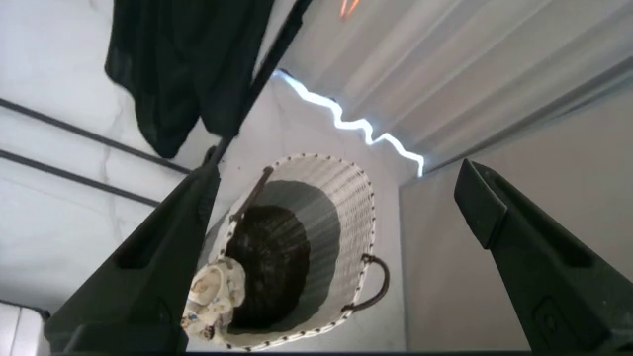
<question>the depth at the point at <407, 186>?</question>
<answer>156.3 centimetres</answer>
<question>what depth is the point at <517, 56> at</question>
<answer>113.5 centimetres</answer>
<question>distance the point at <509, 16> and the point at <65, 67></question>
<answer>142.5 centimetres</answer>
